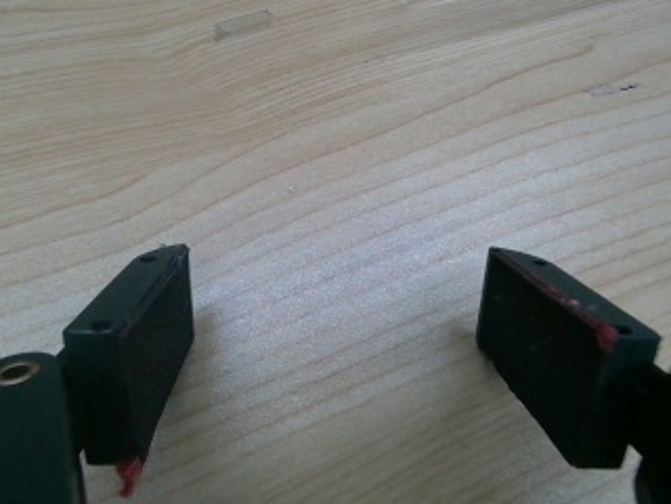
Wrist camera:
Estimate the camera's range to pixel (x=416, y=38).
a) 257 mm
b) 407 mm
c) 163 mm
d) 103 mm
c)
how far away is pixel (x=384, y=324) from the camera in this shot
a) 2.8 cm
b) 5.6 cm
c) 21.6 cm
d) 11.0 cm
d)
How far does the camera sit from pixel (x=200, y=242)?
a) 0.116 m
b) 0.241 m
a)
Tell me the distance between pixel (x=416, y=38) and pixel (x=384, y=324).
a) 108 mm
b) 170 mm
a)
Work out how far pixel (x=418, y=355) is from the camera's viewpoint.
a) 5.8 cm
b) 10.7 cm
b)
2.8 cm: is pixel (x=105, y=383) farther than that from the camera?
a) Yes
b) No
a)
